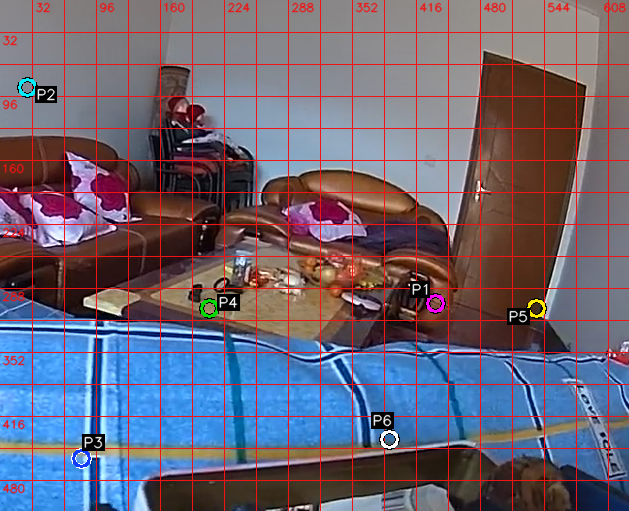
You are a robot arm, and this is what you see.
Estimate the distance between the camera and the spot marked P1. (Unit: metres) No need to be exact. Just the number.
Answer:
3.2
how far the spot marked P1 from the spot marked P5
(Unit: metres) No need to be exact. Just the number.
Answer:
1.6
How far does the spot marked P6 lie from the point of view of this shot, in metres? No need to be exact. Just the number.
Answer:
0.3
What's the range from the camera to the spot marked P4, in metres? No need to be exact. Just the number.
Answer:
1.5
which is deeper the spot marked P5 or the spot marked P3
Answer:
spot marked P5
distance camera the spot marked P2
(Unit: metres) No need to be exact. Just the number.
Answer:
2.8
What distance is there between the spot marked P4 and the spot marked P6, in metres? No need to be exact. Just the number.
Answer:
1.3
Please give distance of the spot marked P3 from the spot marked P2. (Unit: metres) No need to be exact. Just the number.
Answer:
3.2
